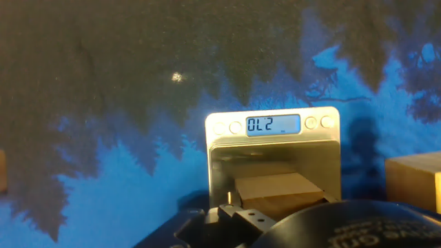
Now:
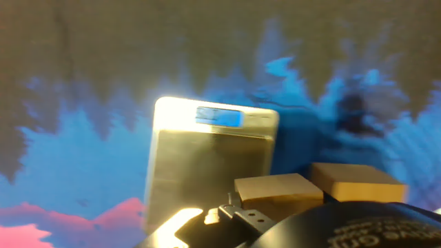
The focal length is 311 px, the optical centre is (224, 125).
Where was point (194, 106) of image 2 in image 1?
[243, 117]
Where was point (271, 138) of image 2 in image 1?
[337, 139]
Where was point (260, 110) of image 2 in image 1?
[318, 109]
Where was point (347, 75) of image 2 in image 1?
[403, 55]
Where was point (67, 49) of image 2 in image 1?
[97, 81]
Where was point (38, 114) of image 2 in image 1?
[75, 157]
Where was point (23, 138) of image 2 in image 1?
[62, 187]
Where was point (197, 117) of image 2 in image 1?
[249, 129]
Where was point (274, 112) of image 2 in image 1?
[334, 109]
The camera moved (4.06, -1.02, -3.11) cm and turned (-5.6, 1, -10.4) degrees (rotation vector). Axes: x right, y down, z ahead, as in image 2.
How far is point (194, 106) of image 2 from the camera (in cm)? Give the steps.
In image 1: (243, 117)
Lens distortion: small
Corrected for the turn = (243, 117) rotated by (5.6, -1, 10.4) degrees = (242, 90)
Shift in x = 242 - 194 = 48 px
Pixels from centre = 242 - 224 = 18 px
Depth = (focal length * move right - pixels from centre * move ahead) / shift = (311 * 4.06 - 18 * (-3.11)) / 48 = (1262.66 - (-55.98)) / 48 = 1318.64 / 48 = 27.5 cm
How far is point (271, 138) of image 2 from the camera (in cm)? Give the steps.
In image 1: (337, 139)
Lens distortion: small
Corrected for the turn = (337, 139) rotated by (5.6, -1, 10.4) degrees = (329, 128)
Shift in x = 329 - 271 = 58 px
Pixels from centre = 329 - 224 = 105 px
Depth = (focal length * move right - pixels from centre * move ahead) / shift = (311 * 4.06 - 105 * (-3.11)) / 58 = (1262.66 - (-326.55)) / 58 = 1589.21 / 58 = 27.4 cm
